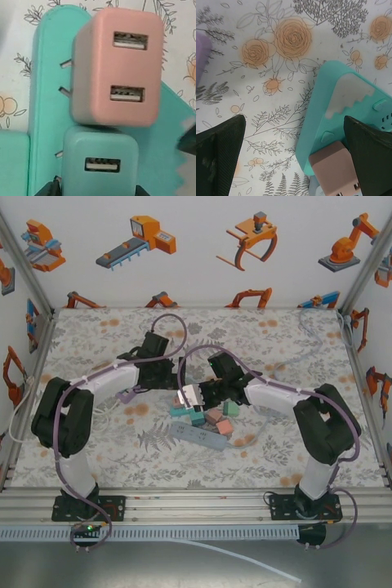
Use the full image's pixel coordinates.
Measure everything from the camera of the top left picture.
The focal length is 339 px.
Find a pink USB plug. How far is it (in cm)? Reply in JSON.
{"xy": [118, 68], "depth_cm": 11.7}
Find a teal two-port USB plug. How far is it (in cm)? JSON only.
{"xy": [98, 188], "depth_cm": 12.4}
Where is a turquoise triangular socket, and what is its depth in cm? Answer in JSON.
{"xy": [46, 107], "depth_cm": 15.3}
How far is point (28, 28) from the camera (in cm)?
17.8
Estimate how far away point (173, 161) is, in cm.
17.4
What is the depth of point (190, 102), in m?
0.228
